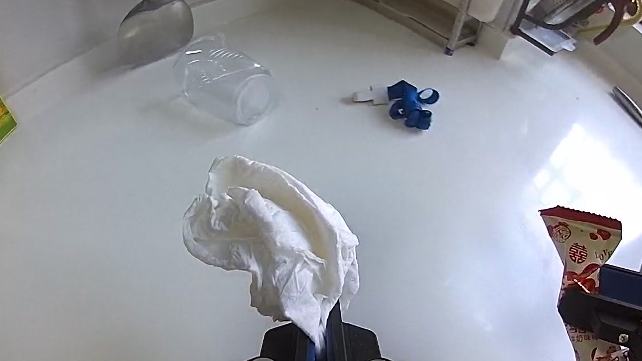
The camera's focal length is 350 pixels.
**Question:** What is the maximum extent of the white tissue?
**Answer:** It's 2.4 in long.

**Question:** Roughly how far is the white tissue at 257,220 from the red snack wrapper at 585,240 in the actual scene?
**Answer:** Roughly 5.8 in in a straight line.

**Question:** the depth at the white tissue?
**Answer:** 4.0 in.

